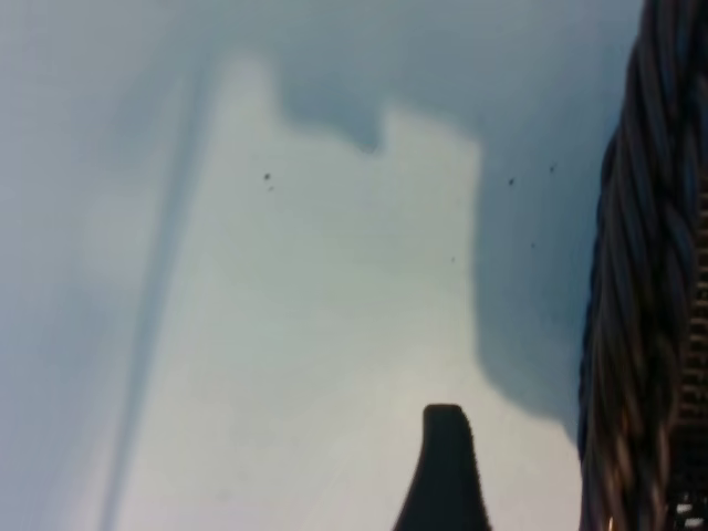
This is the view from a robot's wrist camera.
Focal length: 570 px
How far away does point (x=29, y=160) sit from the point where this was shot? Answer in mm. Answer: approximately 239 mm
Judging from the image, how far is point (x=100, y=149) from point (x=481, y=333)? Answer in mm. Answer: approximately 178 mm
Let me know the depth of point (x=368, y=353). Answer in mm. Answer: approximately 247 mm
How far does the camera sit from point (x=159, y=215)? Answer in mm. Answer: approximately 241 mm
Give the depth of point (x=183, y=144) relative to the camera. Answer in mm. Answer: approximately 237 mm
